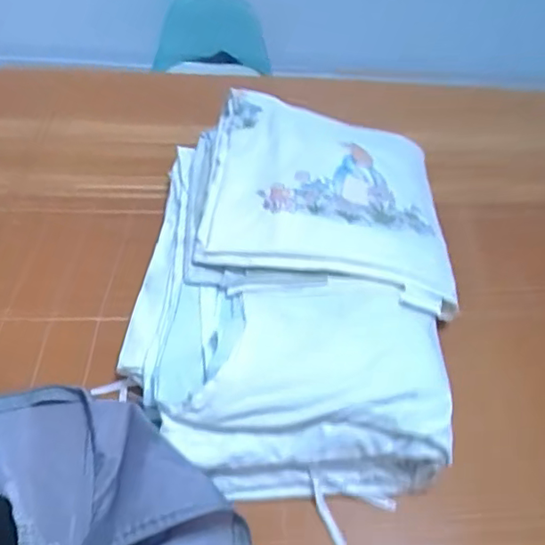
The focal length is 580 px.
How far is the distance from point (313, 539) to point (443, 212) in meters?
0.506

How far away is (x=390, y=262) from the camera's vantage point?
2.118 ft

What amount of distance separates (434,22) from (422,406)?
21.46 inches

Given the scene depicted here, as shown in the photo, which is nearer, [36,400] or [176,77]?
[36,400]

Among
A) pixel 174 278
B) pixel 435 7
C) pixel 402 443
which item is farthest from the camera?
pixel 435 7

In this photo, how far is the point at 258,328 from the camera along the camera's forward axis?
0.583m

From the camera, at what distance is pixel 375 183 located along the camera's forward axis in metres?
0.715

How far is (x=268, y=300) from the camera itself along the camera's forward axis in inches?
24.49

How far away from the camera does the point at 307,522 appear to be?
524 mm

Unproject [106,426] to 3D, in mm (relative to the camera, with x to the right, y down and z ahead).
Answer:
(-161, 149, 566)

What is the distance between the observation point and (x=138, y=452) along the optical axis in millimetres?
524

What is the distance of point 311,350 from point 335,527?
6.25 inches

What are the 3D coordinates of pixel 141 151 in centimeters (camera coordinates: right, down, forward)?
(-19.7, -18.1, 87.4)

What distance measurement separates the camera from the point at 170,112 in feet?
3.207

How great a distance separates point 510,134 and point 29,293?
755 millimetres

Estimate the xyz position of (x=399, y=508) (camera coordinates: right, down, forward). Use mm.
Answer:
(117, 217, 536)

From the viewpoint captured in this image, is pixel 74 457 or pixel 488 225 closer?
pixel 74 457

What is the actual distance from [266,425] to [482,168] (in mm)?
611

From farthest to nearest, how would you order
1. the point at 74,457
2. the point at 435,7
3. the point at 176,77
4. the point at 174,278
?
the point at 176,77, the point at 435,7, the point at 174,278, the point at 74,457

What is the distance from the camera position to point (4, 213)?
765 millimetres

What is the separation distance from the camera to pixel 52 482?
573 mm
